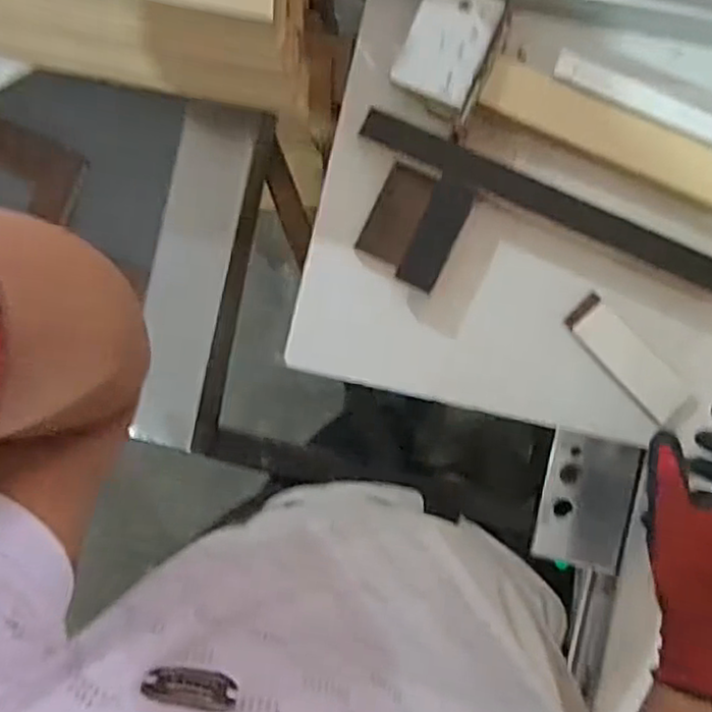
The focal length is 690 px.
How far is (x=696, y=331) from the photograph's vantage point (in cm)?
55.9

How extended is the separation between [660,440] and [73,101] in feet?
2.664

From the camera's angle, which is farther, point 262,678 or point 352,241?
point 352,241

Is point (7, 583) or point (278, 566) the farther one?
point (278, 566)

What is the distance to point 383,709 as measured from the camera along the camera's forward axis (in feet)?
0.869

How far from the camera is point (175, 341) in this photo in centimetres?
62.5

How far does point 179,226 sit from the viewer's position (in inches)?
24.66

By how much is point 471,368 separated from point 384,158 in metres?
0.191

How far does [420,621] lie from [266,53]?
1.333 ft

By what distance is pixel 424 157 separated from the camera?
22.40 inches

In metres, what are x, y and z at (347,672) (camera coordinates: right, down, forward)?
(-0.003, 0.128, 0.277)

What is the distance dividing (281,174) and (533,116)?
0.251 m

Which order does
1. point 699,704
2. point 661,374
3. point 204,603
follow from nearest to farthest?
point 204,603 < point 699,704 < point 661,374

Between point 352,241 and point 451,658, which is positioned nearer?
point 451,658

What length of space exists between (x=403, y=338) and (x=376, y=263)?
6.8 centimetres

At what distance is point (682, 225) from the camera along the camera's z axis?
0.586 meters

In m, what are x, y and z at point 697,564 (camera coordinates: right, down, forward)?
(0.222, 0.136, 0.443)

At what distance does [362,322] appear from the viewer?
0.586 m

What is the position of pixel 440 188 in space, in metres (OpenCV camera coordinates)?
(0.070, -0.138, 0.570)

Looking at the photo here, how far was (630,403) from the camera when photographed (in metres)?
0.565

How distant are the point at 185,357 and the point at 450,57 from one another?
34.1 centimetres

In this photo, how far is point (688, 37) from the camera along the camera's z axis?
0.591m

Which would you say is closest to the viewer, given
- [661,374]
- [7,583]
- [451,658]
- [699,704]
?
[7,583]
